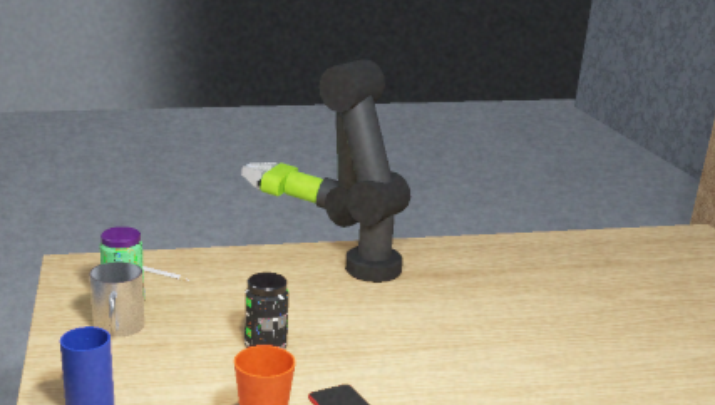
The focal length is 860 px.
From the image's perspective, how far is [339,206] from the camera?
1.697 meters

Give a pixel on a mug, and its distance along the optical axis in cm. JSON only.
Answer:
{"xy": [118, 298], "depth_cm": 133.0}

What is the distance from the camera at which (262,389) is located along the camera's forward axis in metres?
1.085

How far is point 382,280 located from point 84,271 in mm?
560

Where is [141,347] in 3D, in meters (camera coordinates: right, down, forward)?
(-0.342, 0.230, 1.330)

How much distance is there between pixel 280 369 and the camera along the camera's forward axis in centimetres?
115.2

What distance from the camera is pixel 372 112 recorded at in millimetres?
1566

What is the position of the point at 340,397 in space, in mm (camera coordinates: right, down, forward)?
(-24, 280, 1224)

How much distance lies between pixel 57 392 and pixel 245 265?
1.723 feet

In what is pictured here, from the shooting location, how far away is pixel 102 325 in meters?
1.348

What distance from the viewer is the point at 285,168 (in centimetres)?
177.5

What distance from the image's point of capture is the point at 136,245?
1416 millimetres

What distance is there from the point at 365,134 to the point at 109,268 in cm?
51.0

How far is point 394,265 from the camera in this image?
63.46 inches

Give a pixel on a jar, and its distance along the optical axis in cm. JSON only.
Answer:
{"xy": [267, 310], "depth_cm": 129.9}
